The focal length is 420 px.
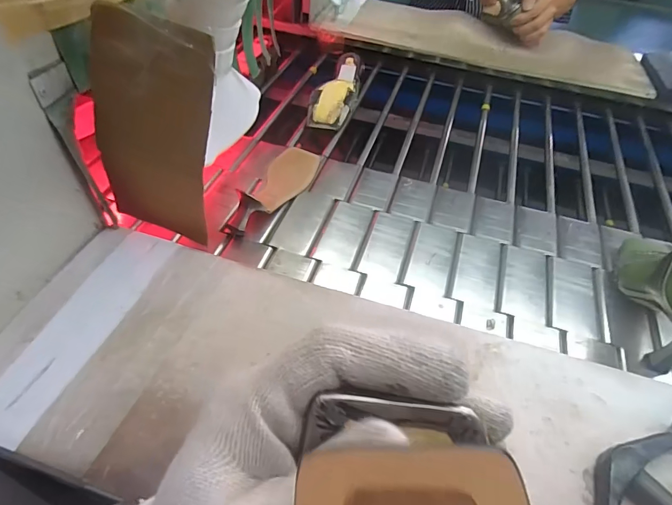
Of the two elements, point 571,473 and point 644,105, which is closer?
point 571,473

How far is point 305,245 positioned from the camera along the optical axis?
580 mm

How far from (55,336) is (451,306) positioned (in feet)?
1.433

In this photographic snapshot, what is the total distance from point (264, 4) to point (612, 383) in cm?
76.8

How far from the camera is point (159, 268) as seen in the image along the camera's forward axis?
0.469 meters

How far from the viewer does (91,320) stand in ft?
1.383

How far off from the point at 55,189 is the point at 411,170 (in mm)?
738

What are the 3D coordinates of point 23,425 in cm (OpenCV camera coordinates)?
(-26.4, 14.5, 35.3)

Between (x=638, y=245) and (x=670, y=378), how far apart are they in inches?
7.63

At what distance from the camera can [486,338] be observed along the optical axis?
439 mm

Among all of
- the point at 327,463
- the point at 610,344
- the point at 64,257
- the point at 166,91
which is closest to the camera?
the point at 327,463

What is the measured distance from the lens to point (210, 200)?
617 mm

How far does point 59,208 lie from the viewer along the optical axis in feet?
1.416

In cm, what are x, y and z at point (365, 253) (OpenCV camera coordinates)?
(4.0, 0.1, 58.1)

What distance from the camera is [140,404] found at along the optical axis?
0.379 m

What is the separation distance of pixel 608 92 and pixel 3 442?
115.1cm

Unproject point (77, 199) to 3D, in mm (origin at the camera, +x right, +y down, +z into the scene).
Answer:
(-279, -57, 450)

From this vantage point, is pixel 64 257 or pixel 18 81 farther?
pixel 64 257

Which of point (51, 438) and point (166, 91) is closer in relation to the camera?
point (51, 438)

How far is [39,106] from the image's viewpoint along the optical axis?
37.7 centimetres

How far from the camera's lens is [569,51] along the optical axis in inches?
37.89

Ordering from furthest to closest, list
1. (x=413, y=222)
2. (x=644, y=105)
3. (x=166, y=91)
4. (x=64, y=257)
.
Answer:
(x=644, y=105) → (x=413, y=222) → (x=64, y=257) → (x=166, y=91)

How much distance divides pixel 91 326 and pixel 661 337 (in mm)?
659
